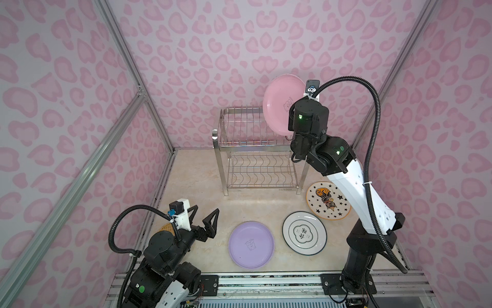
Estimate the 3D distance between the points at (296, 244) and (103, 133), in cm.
89.8
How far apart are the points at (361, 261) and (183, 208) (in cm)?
53.6
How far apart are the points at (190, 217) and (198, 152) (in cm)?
62.9
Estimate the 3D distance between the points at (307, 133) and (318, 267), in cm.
63.5
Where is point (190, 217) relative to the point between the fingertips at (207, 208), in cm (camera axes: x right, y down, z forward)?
-5.7, 3.4, 0.2
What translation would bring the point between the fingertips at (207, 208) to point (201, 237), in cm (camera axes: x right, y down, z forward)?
0.2, 6.6, -8.6
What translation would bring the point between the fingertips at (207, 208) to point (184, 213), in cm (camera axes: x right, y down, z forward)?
-3.9, -1.0, -10.8
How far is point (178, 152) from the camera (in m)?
1.217
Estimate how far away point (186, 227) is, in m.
0.555
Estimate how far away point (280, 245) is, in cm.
84.8
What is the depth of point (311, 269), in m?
0.792
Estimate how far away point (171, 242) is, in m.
0.461
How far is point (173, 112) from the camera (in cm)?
106.4
